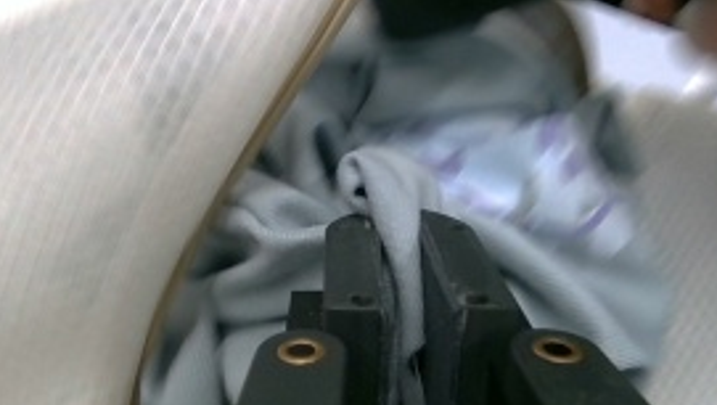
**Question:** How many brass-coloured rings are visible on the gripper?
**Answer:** There are two brass-coloured rings on the gripper.

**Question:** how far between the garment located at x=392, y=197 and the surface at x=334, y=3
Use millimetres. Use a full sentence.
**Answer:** A string stretched from the garment located at x=392, y=197 to the surface at x=334, y=3 would measure 45 mm.

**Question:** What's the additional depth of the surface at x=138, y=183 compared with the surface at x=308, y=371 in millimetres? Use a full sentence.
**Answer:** The distance from the camera to the surface at x=138, y=183 exceeds that to the surface at x=308, y=371 by 63 mm.

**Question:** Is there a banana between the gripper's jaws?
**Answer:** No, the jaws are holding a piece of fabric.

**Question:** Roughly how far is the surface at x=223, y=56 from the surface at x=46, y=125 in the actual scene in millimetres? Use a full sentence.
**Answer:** The real-world distance between the surface at x=223, y=56 and the surface at x=46, y=125 is approximately 46 mm.

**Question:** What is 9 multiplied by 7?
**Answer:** It is 63.

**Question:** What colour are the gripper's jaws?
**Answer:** The gripper's jaws are black.

